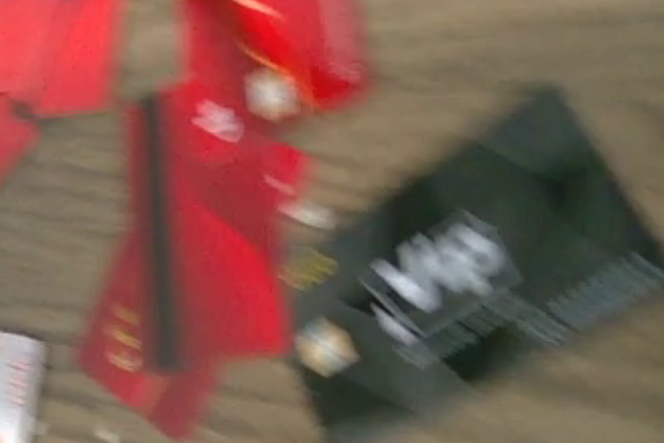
Q1. With an aperture of 7 cm, is the gripper wide enough for the black VIP card at (514, 244)?
Options: No | Yes
A1. Yes

Q2. Centring the black VIP card at (514, 244) horizontally in the frame: does it need to travel right or left?
Options: right | left
A2. left

